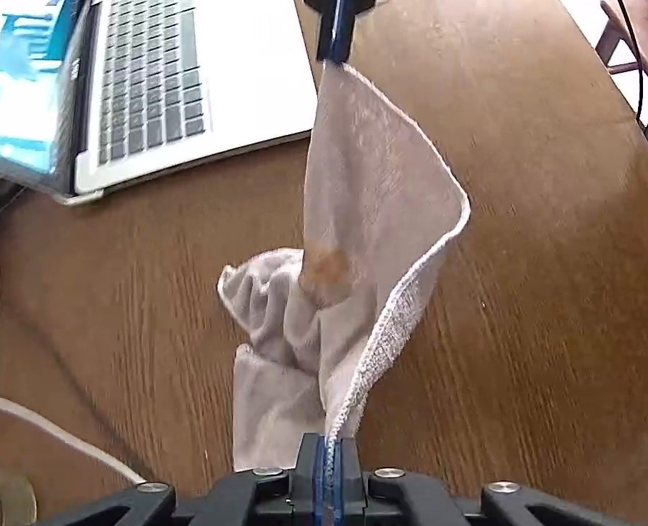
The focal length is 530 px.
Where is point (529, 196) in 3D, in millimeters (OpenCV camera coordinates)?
(147, -50, 358)

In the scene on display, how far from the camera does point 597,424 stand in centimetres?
29.3

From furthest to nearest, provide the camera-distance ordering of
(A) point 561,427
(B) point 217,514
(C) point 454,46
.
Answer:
(C) point 454,46, (A) point 561,427, (B) point 217,514

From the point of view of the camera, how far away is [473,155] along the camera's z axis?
1.240ft

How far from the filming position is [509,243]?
34.7cm

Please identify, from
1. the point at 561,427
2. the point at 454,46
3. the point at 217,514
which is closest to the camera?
the point at 217,514

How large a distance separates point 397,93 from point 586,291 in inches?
8.28

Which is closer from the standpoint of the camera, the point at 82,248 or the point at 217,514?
the point at 217,514

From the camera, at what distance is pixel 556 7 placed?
1.399 feet

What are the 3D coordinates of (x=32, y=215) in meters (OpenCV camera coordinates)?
(-0.264, -0.049, 0.427)

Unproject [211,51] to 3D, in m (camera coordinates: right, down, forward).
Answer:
(-0.100, -0.192, 0.442)

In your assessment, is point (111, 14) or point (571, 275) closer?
point (571, 275)

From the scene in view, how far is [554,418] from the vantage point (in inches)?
11.86

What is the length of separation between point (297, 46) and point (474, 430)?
1.107 feet

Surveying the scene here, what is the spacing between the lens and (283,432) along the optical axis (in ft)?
1.01

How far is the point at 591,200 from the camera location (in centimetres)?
34.9

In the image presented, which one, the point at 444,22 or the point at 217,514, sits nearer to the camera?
the point at 217,514

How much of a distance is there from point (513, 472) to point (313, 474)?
23.3 cm

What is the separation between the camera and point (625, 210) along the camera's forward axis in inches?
13.47

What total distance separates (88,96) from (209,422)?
32.1cm

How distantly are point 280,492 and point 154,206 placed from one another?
1.124 ft

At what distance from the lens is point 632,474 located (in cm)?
27.5

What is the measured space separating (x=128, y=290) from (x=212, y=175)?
111 millimetres
